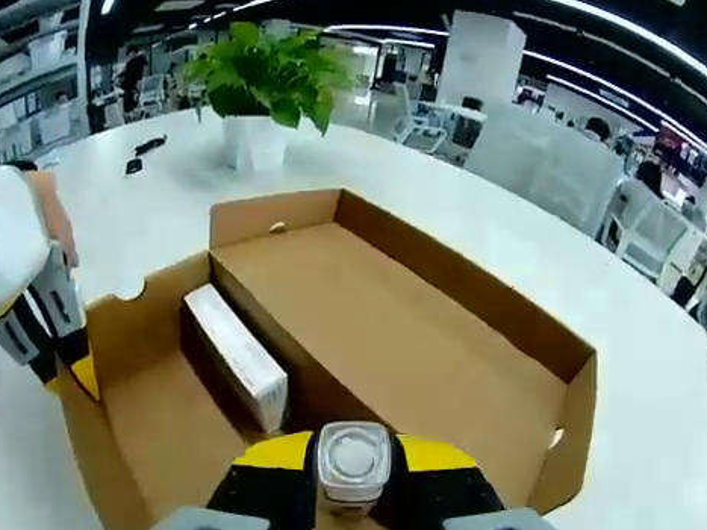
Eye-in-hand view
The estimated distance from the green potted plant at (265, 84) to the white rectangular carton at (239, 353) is 21.0 in.
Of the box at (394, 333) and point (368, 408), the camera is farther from the box at (394, 333).
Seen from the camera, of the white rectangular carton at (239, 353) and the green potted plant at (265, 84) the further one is the green potted plant.
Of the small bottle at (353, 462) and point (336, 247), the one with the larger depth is point (336, 247).
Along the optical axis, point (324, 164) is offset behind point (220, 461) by 22.2 in.
